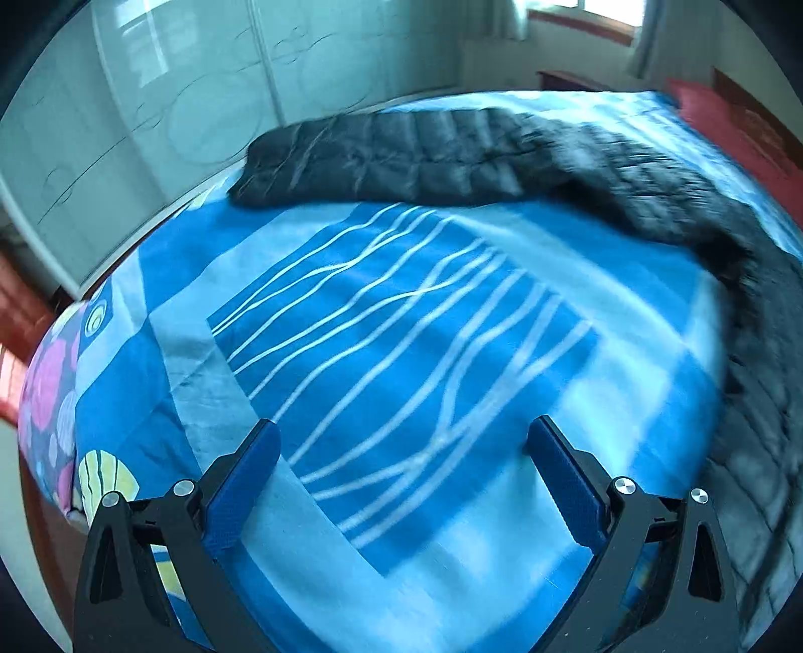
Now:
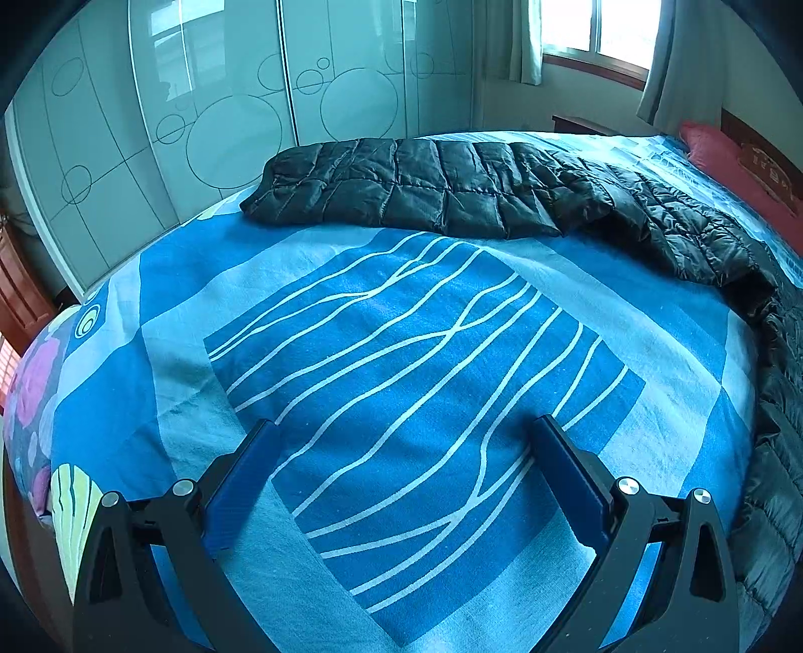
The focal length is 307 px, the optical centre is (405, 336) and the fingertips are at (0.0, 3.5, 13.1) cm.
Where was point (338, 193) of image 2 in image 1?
[316, 173]
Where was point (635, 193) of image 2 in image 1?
[610, 154]
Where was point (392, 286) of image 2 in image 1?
[368, 256]
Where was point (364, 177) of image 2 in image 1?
[341, 155]
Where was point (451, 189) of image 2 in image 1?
[423, 160]
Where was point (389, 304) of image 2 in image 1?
[366, 273]
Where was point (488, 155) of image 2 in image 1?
[460, 123]
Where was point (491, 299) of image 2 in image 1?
[457, 263]
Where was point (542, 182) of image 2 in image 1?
[512, 148]
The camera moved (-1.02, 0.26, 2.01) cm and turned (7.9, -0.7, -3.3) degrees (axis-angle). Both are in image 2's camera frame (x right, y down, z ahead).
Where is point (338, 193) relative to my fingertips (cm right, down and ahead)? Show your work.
In image 1: (316, 173)
Lens distortion: too large to triangulate
Depth by eye ≈ 19.0 cm
Right of the camera ≈ -4.6 cm
Down from the camera ≈ -9.8 cm
Offset = (right, down, depth) - fingertips = (-4.6, -9.8, 19.0) - (0.0, 3.5, 13.1) = (-4.6, -13.3, 5.9) cm
Between the fingers? no
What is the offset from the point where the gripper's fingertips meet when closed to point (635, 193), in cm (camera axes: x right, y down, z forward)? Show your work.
In image 1: (610, 154)
Lens distortion: too large to triangulate
Depth by eye ≈ 18.6 cm
Right of the camera ≈ 19.7 cm
Down from the camera ≈ -12.3 cm
Offset = (right, down, depth) - fingertips = (19.7, -12.3, 18.6) - (0.0, 3.5, 13.1) = (19.7, -15.8, 5.5) cm
Between the fingers? no
